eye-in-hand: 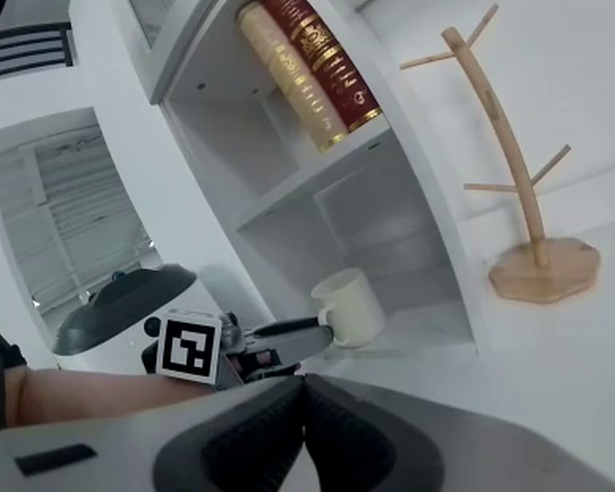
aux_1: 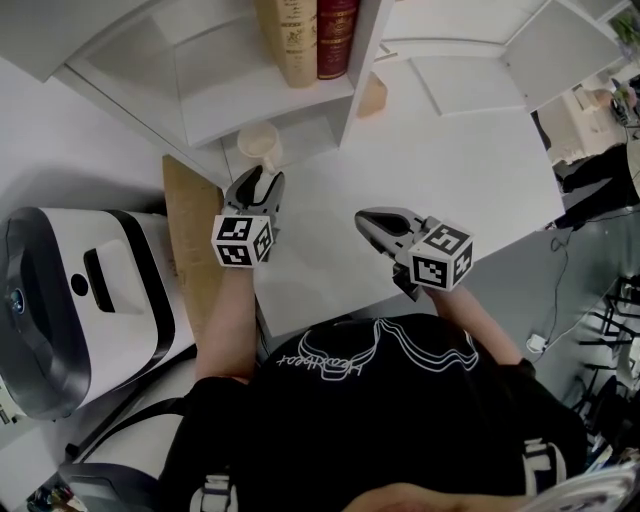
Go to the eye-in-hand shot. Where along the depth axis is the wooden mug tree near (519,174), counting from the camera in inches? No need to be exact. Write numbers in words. nine inches
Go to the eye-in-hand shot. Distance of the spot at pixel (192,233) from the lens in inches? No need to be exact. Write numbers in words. thirty-seven inches
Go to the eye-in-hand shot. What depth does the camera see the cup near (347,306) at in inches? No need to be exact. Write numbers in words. twelve inches
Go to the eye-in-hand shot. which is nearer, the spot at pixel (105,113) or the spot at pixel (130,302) the spot at pixel (130,302)
